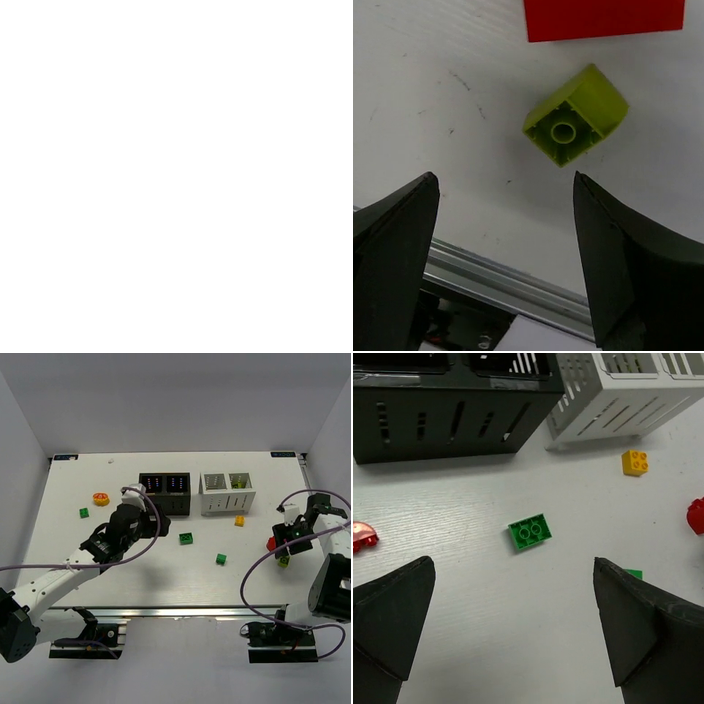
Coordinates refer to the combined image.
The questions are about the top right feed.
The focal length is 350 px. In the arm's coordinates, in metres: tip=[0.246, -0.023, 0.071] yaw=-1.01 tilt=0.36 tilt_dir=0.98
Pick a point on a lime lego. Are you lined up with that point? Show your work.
Lime lego: pixel (576, 114)
Where the gripper would land: (523, 120)
Gap right in the image ≈ 0.028 m
Gap up in the image ≈ 0.006 m
Image right, in the arm's axes = (cos(yaw), sin(yaw)) = (cos(-1.01), sin(-1.01)) = (0.532, -0.847)
Image up, in the arm's axes = (-sin(yaw), cos(yaw)) = (0.847, 0.532)
Move = gap right × image right + gap up × image up = 0.028 × (0.532, -0.847) + 0.006 × (0.847, 0.532) = (0.020, -0.021) m
Goal = tip + move = (0.246, -0.023) + (0.020, -0.021) = (0.266, -0.044) m
Distance to move = √(0.020² + (-0.021)²) = 0.029 m
Lined up (within 0.02 m)? 0.029 ≥ 0.02, so no
